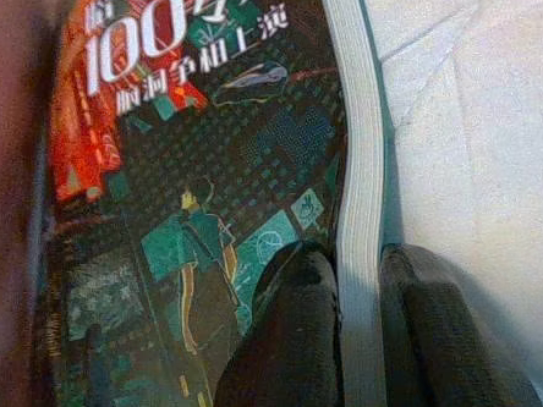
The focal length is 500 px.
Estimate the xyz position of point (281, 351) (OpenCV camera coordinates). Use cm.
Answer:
(0.1, 2.0, 6.6)

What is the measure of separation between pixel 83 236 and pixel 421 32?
0.107 meters

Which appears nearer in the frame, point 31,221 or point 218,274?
point 218,274

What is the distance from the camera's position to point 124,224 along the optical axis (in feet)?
0.470

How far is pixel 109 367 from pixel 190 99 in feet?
0.241

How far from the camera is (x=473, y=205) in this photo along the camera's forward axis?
3.76 inches

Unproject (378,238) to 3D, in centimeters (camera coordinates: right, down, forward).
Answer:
(2.2, 0.8, 10.3)

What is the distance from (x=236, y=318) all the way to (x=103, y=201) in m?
0.063

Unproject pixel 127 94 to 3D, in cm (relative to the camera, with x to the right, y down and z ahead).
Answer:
(-4.3, -3.3, 15.7)

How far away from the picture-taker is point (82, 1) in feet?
0.605

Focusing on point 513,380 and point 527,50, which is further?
point 527,50

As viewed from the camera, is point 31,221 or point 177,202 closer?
point 177,202

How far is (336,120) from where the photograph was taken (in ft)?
0.374

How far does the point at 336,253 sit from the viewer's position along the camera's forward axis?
10.3 centimetres

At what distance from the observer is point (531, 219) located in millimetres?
88

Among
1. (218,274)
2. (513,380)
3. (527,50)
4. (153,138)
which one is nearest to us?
(513,380)

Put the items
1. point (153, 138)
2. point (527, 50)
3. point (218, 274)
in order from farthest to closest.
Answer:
point (153, 138)
point (218, 274)
point (527, 50)

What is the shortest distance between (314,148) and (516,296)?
53 millimetres

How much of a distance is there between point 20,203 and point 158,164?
0.061 meters

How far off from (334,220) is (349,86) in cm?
3.2

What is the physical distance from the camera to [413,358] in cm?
6.6

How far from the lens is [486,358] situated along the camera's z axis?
0.063 meters

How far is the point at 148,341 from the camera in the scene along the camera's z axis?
0.411 ft
